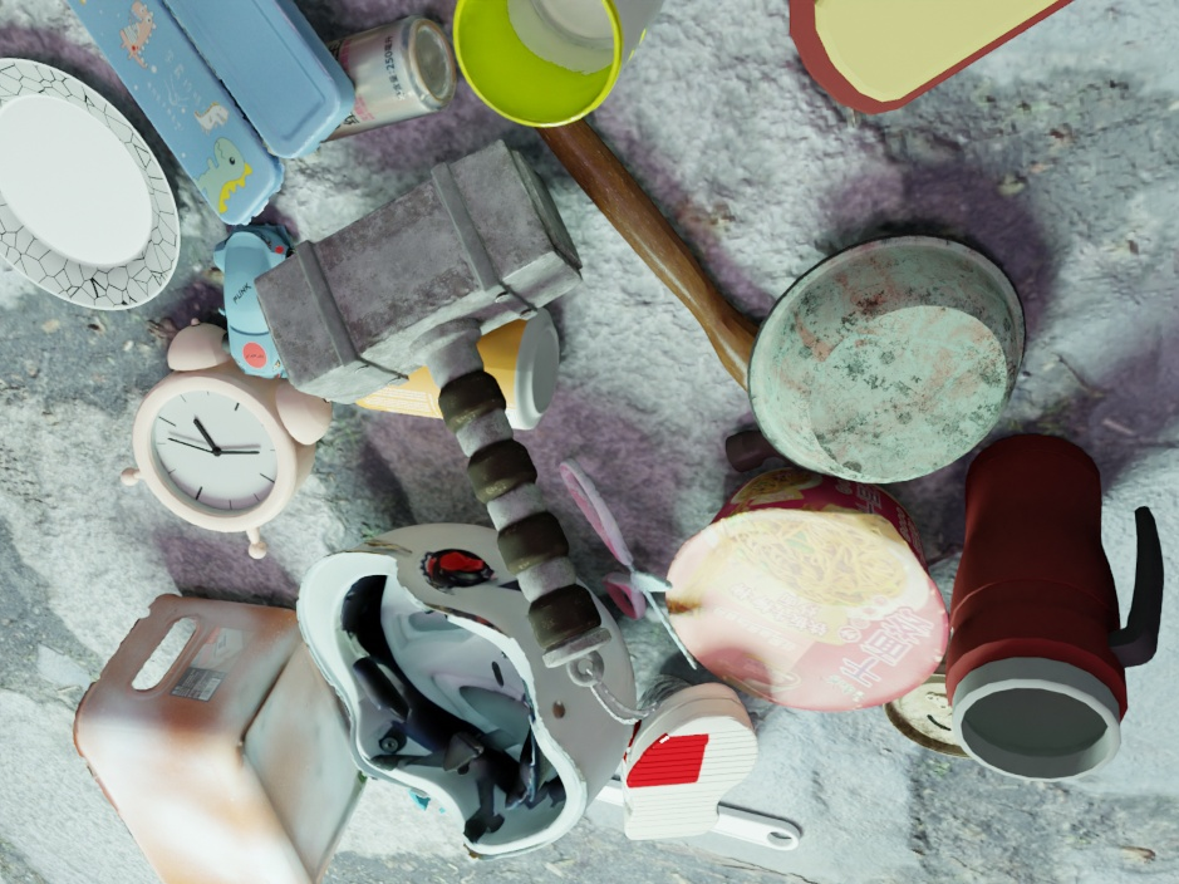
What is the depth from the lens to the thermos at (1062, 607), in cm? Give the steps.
Edges: (1068, 441), (1025, 778)
True size across the line of sight: about 18.6 cm
Size in the image = sqrt((1068 - 1025)^2 + (778 - 441)^2) = 340 px
Focal length: about 1150 px
Depth = focal length * true size / size in the image = 1150 * 18.6 / 340 = 62.9 cm
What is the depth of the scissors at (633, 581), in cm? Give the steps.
Edges: (564, 481), (698, 663)
True size across the line of sight: about 15.7 cm
Size in the image = sqrt((698 - 564)^2 + (663 - 481)^2) = 226 px
Depth = focal length * true size / size in the image = 1150 * 15.7 / 226 = 79.9 cm
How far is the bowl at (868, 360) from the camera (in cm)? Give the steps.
Edges: (747, 364), (1021, 362)
True size across the line of sight: about 15.3 cm
Size in the image = sqrt((1021 - 747)^2 + (364 - 362)^2) = 274 px
Depth = focal length * true size / size in the image = 1150 * 15.3 / 274 = 64.2 cm
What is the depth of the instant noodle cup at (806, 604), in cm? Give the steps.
Edges: (665, 595), (942, 597)
True size across the line of sight: about 18.4 cm
Size in the image = sqrt((942 - 665)^2 + (597 - 595)^2) = 277 px
Depth = focal length * true size / size in the image = 1150 * 18.4 / 277 = 76.4 cm
